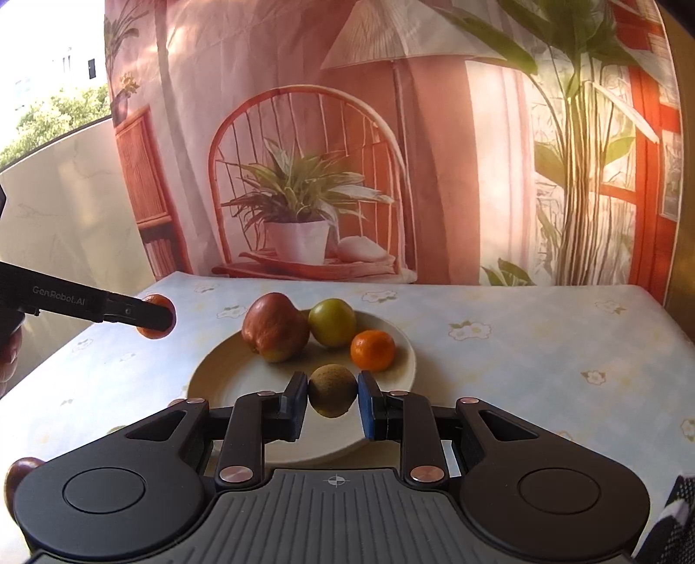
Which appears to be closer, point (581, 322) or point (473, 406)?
point (473, 406)

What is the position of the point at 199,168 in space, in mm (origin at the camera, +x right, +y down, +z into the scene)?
(-285, -289, 607)

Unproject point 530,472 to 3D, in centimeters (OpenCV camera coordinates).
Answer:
(4.1, 3.5, 5.1)

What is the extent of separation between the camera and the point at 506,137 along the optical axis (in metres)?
0.383

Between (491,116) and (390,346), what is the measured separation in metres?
0.374

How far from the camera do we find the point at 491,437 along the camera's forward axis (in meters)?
0.066

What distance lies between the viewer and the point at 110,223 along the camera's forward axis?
0.876m

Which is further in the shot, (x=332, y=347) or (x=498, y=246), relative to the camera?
(x=498, y=246)

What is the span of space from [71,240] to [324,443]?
1.094 m

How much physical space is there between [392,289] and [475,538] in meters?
0.399

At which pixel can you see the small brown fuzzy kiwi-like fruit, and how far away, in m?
[332,391], 0.129 m

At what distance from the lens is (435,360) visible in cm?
28.4

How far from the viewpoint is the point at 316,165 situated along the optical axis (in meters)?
0.511

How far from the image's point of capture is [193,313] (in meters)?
0.460

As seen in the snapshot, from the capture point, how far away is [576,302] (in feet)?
1.044

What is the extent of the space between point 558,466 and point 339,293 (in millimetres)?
397

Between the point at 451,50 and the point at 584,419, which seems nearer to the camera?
the point at 584,419

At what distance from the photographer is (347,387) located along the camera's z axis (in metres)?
0.130
